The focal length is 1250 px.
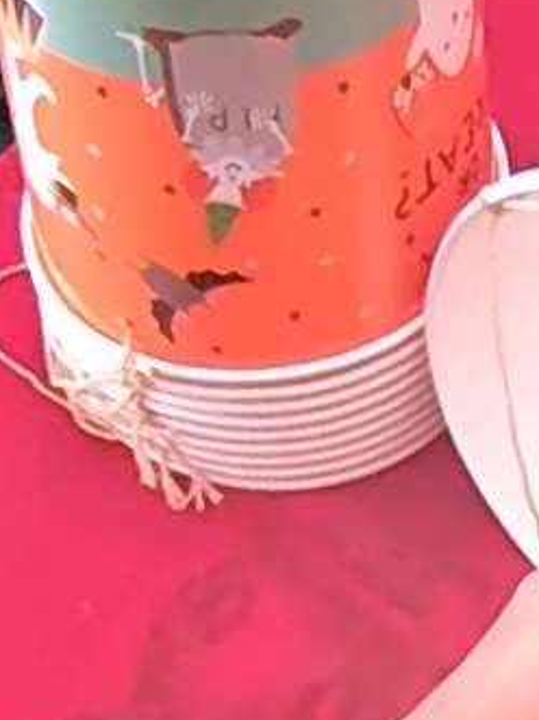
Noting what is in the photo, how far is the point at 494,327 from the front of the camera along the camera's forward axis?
348 millimetres

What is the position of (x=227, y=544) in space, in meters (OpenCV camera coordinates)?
(-0.014, 0.062, 0.424)

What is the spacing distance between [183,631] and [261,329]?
4.18 inches

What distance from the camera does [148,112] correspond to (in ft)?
1.037

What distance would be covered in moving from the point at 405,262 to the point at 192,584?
5.20 inches

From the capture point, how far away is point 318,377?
39.0cm

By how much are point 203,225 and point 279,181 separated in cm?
2.5

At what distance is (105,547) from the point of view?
434mm

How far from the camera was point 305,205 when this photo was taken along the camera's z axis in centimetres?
33.7

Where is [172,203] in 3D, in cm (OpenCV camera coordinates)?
(-2.6, -4.2, 33.7)

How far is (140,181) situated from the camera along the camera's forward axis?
334 millimetres

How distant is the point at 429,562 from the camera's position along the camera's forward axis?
1.317ft

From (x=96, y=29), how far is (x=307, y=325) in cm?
11.0

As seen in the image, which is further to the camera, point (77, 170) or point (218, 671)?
point (218, 671)

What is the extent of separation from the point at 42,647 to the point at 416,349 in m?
0.154

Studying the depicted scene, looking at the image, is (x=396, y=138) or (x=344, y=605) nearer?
(x=396, y=138)

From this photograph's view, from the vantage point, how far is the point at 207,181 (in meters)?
0.328

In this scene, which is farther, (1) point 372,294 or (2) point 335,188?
(1) point 372,294

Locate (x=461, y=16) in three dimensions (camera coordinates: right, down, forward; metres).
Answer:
(0.052, -0.093, 0.332)

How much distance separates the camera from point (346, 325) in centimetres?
37.7

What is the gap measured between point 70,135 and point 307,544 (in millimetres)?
158
